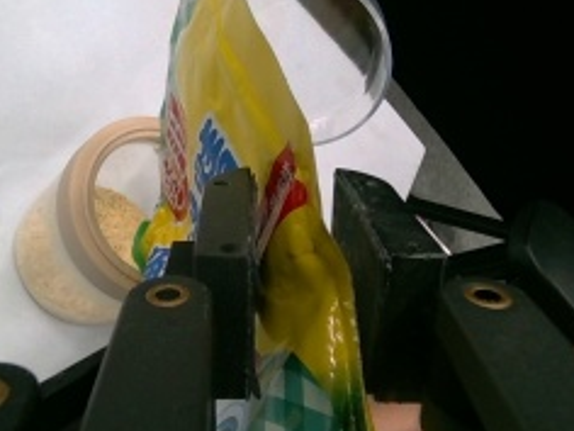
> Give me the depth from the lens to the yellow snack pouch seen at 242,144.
Roughly 11.5 centimeters.
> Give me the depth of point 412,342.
Roughly 8.4 centimeters.
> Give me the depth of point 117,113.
Roughly 31.7 centimeters.
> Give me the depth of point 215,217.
Roughly 8.9 centimeters.
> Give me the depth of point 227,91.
Roughly 11.9 centimeters.
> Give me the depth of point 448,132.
Roughly 148.3 centimeters.
